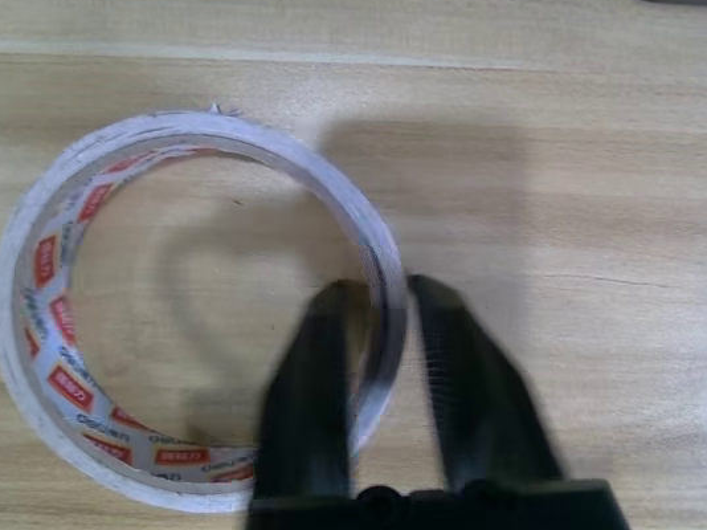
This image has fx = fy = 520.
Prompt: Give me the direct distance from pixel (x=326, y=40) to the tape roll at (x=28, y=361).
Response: Roughly 11.2 cm in a straight line.

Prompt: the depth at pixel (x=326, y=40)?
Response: Around 14.1 cm.

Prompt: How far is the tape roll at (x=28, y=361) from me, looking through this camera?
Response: Somewhere near 12.7 cm.

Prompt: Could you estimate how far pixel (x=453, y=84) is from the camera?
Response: I'd estimate 14.5 cm.

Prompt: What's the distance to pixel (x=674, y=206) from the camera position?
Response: Close to 15.4 cm.

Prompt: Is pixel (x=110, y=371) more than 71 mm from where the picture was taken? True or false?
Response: True

